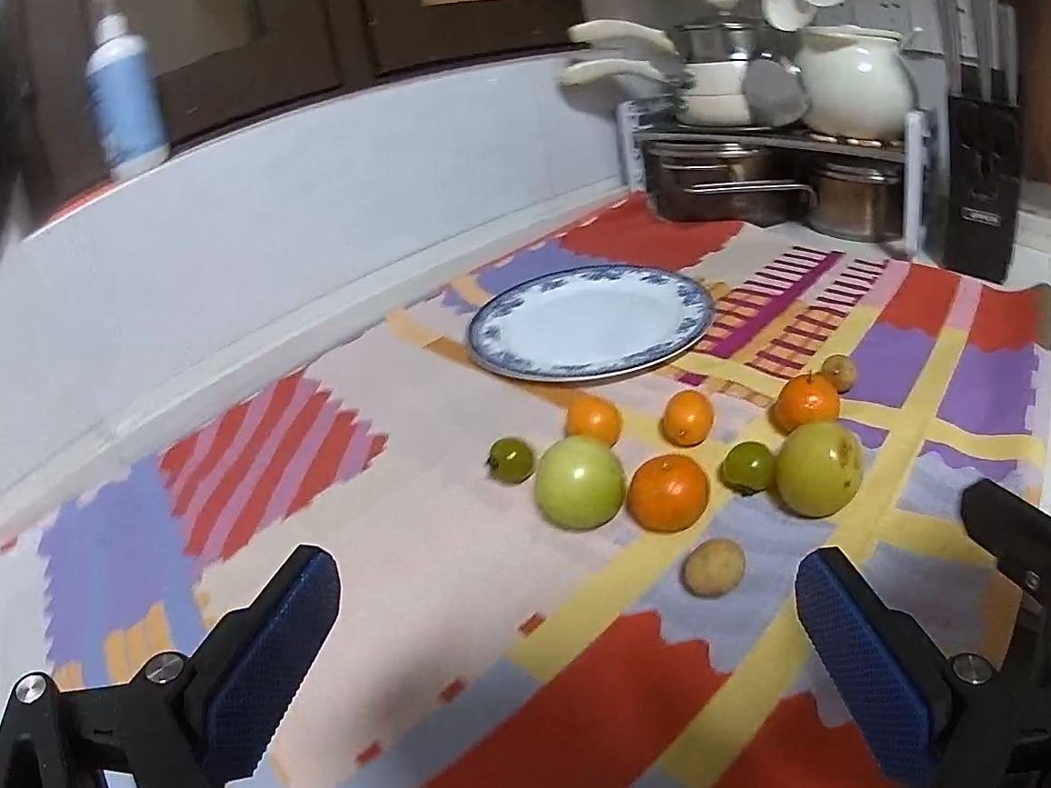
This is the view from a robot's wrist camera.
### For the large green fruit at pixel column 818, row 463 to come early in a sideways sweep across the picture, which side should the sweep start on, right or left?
Right.

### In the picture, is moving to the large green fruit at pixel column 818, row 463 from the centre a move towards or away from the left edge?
Away from.

